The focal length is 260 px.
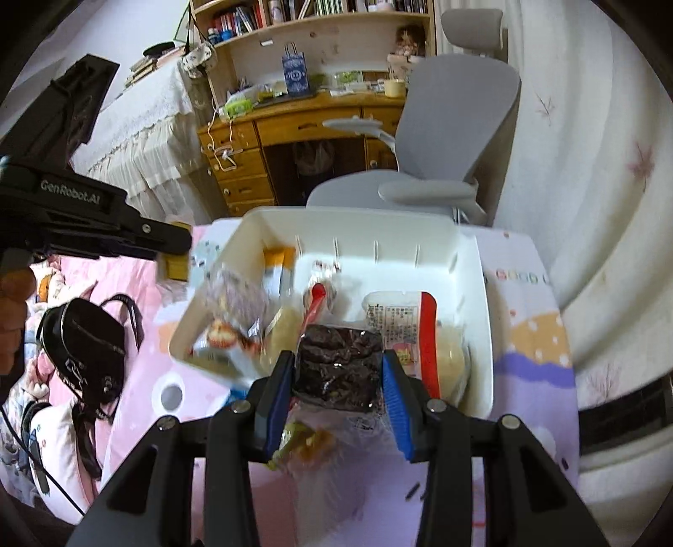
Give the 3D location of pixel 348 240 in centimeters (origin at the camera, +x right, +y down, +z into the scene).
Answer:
(1.6, -7.1, 36.7)

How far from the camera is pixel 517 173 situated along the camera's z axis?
39.9cm

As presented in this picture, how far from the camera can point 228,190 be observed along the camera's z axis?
4.237ft

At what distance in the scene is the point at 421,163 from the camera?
765mm

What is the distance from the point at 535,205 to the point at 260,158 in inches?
46.41

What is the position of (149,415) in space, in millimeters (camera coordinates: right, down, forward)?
(-271, 180, 264)

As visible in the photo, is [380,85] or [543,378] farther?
[380,85]

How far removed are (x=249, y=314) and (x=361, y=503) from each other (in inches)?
9.20

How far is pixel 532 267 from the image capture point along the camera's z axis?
0.343 metres

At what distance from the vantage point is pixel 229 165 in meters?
1.140

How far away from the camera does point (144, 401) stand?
0.909 feet

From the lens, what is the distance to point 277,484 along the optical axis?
21.1cm

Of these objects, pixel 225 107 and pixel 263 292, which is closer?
pixel 263 292

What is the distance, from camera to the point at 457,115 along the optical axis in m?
0.529

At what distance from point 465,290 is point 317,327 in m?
0.237

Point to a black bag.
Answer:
(83, 344)

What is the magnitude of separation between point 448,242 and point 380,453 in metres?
0.274
